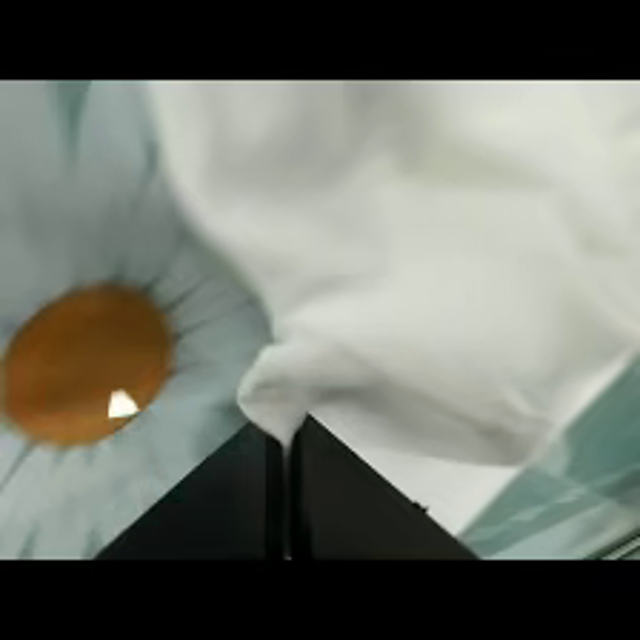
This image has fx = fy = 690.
Depth reading at the surface at x=30, y=232? Reply in plain English. I'd say 13.0cm.
What is the distance between the camera and the surface at x=84, y=290? Reply in plain English. It's roughly 14.1cm from the lens.
Is the surface at x=112, y=407 more in the foreground than the surface at x=58, y=178? (Y/N) N
How far off is the surface at x=32, y=378 from whoever took this picture? Reply in plain English. 14.3cm, roughly.
How far back from the lens is the surface at x=21, y=401? Reply in plain English. It's roughly 14.4cm from the lens.
